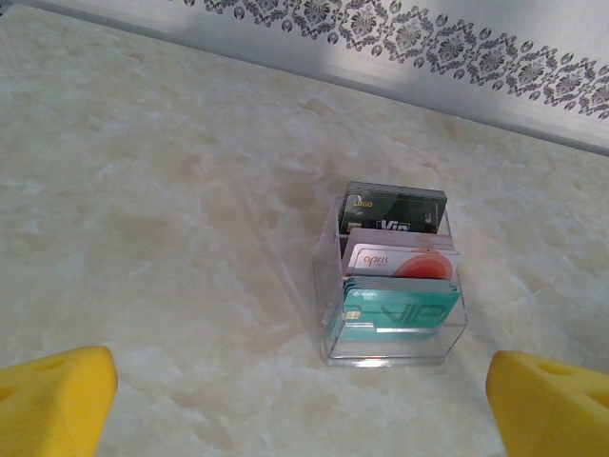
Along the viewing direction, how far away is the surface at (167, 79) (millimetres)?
421 millimetres
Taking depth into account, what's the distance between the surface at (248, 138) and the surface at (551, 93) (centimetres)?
43.4 centimetres
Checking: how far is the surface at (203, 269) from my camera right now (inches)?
12.0 inches
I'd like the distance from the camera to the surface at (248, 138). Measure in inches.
15.7 inches
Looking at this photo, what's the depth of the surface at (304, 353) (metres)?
0.288 metres
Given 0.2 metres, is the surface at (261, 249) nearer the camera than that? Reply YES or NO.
NO
